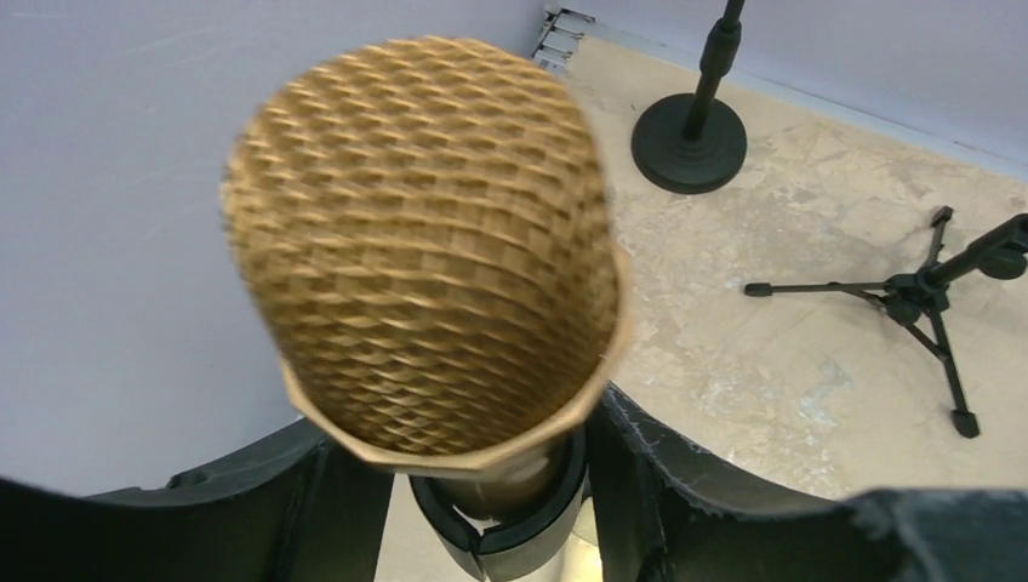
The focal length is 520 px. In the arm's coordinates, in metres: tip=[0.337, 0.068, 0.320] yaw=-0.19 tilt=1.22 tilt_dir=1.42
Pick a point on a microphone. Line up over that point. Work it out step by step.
Microphone: at (429, 260)
Spot straight below the gripper: (494, 381)
Error right in the picture ≈ 0.006 m, after correcting for the viewing angle (in raw pixels, the point is left of the landing spot)
Error up in the picture ≈ -0.005 m, after correcting for the viewing angle (in raw pixels, the point is above the landing spot)
Picture right, in the arm's axes = (cos(yaw), sin(yaw)) = (cos(-0.19), sin(-0.19)) = (0.982, -0.189)
Picture up, in the arm's axes = (-sin(yaw), cos(yaw)) = (0.189, 0.982)
Move = error right * picture right + error up * picture up = 0.006 * (0.982, -0.189) + (-0.005) * (0.189, 0.982) = (0.005, -0.006) m
New position = tip + move = (0.337, 0.068) + (0.005, -0.006) = (0.342, 0.062) m
Length of the move = sqrt(0.005^2 + (-0.006)^2) = 0.008 m
Lined up to begin with (within 0.02 m)? 0.008 < 0.02, so yes
